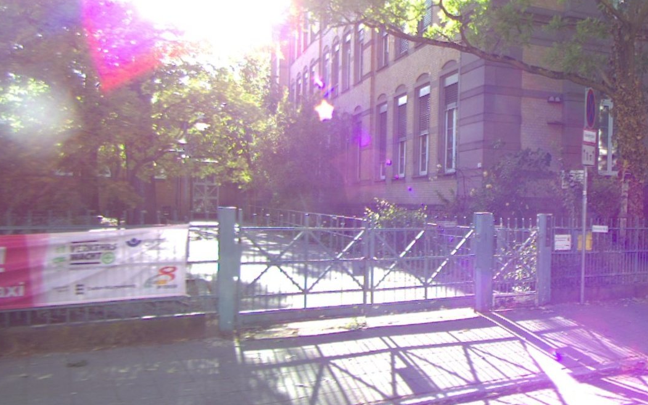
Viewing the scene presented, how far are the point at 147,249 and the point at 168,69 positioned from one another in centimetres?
1709

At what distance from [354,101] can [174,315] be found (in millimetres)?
23084

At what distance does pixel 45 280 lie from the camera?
20.7ft

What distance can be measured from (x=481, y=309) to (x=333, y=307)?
213cm

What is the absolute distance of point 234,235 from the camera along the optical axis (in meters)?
6.98

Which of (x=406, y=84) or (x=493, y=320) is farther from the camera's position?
(x=406, y=84)

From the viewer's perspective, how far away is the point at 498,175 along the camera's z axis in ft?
47.0

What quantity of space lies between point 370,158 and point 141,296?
2027 cm

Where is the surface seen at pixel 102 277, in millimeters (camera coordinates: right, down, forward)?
(-2132, 709, 6470)

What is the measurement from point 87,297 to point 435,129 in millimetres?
14853

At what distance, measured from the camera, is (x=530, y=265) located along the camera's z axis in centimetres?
913

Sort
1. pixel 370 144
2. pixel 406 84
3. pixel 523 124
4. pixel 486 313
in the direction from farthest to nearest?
1. pixel 370 144
2. pixel 406 84
3. pixel 523 124
4. pixel 486 313

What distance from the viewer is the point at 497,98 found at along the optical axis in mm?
16471

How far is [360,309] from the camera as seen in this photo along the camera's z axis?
25.0 ft

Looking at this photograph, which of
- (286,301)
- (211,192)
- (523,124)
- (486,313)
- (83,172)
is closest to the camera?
(83,172)

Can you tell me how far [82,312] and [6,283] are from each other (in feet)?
2.57

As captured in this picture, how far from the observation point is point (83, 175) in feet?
23.6

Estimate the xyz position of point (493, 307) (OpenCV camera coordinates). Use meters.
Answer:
(2.36, 1.42, 8.18)

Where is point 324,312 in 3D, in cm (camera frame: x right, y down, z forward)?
(3, 129, 746)

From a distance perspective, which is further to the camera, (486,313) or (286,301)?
(286,301)

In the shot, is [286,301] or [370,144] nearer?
[286,301]

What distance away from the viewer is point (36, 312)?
22.3 feet

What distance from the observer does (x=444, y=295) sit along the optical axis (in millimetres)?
8107
